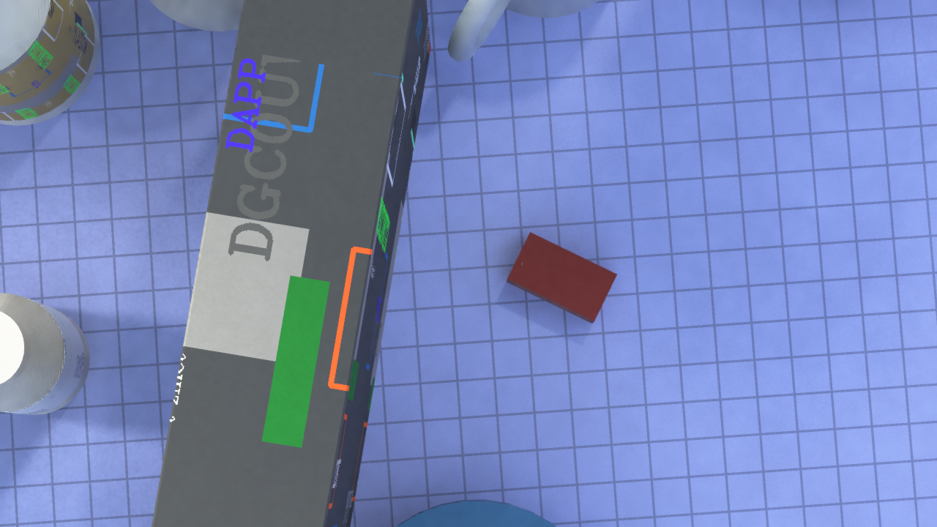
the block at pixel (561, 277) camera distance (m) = 1.027
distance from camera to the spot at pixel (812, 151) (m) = 1.051
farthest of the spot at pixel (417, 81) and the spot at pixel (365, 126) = spot at pixel (417, 81)
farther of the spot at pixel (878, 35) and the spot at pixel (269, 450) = spot at pixel (878, 35)
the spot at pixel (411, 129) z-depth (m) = 0.993
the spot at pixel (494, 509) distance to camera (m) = 0.991
